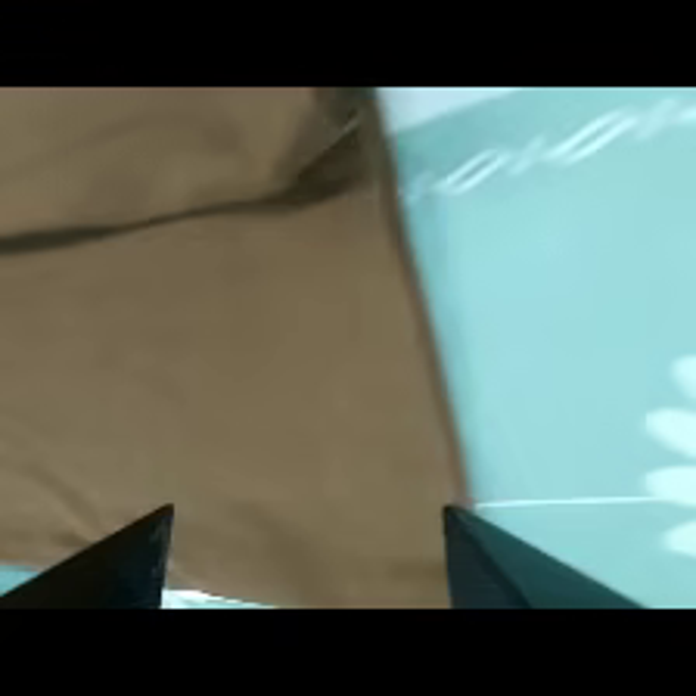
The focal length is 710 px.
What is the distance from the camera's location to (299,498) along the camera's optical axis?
316 mm

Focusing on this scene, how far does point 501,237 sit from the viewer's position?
230mm

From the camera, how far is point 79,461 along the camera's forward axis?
1.254ft

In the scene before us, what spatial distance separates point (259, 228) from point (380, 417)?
87 millimetres

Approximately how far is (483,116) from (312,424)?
0.14 metres

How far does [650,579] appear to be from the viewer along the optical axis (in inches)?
9.78

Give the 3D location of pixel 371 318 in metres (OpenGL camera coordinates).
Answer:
(0.026, 0.025, -0.264)

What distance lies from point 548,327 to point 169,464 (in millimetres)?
194

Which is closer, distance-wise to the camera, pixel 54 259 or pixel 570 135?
pixel 570 135

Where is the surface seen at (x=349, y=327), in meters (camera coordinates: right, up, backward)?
(0.018, 0.022, -0.270)

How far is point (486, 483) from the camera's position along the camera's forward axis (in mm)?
267

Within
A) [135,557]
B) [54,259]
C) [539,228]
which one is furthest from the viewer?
[54,259]

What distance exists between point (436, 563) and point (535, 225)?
14.3 cm

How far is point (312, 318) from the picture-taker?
276 mm

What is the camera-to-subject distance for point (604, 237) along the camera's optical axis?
0.22 meters

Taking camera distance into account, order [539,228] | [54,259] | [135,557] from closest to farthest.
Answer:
[135,557], [539,228], [54,259]

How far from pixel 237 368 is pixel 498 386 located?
0.11 meters

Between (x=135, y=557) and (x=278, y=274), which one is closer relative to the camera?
(x=135, y=557)

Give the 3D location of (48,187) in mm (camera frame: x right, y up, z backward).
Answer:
(-112, 88, -315)

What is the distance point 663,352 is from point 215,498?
0.21 m

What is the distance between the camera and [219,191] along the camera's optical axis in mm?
274

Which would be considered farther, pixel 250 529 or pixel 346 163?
pixel 250 529

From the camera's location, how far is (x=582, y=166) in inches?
8.31
